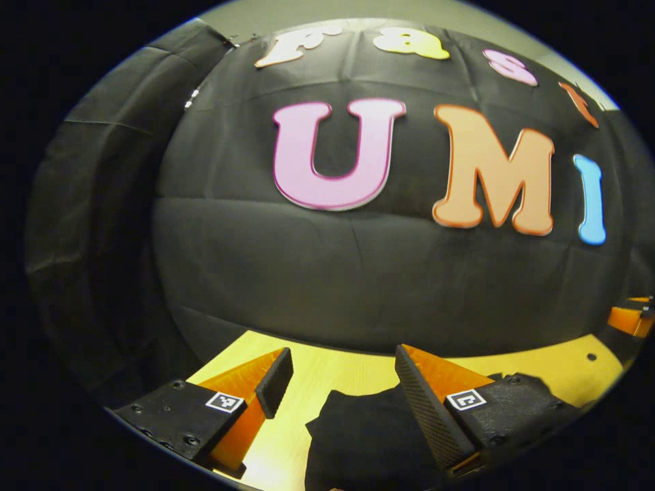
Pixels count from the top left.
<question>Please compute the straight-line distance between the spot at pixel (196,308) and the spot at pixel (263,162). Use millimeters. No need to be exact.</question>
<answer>roughly 479 mm</answer>
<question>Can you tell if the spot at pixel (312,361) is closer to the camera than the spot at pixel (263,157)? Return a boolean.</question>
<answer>true</answer>
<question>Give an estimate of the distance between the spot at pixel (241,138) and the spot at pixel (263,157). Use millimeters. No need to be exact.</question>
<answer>roughly 116 mm</answer>
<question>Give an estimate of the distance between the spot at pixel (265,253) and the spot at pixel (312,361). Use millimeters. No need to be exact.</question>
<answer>roughly 274 mm</answer>
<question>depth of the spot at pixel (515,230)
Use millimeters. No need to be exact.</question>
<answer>roughly 335 mm</answer>
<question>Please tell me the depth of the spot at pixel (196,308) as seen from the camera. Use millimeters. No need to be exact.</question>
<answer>roughly 514 mm</answer>
